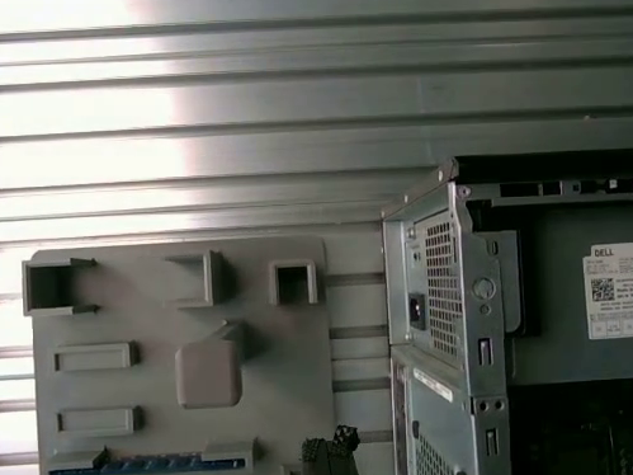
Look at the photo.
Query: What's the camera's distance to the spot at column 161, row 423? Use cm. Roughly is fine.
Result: Approximately 36 centimetres.
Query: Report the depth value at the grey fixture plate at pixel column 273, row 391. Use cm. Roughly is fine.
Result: Somewhere near 37 centimetres.
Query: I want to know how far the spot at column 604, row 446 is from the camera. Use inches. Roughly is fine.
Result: 14 inches from the camera.
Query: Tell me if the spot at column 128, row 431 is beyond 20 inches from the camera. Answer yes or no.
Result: No.
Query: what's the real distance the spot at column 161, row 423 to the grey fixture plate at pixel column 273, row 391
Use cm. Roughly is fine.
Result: approx 9 centimetres
